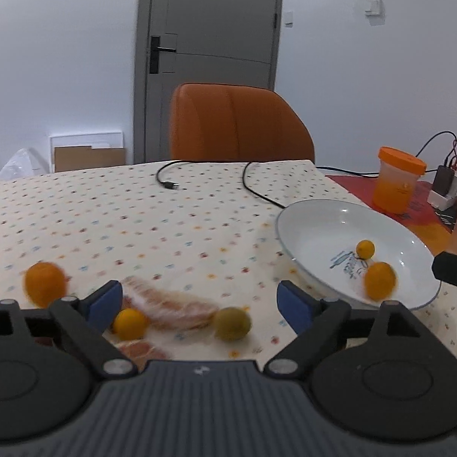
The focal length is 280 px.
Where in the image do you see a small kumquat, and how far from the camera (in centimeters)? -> [365, 249], 29 cm
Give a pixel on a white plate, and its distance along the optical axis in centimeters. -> [310, 226], 33 cm
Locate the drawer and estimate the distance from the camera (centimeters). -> I can't see the drawer here.
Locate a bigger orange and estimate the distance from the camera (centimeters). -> [379, 279], 23 cm
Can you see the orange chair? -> Yep
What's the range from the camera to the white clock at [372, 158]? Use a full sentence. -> The camera can't see the white clock from here.
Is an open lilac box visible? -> Nope
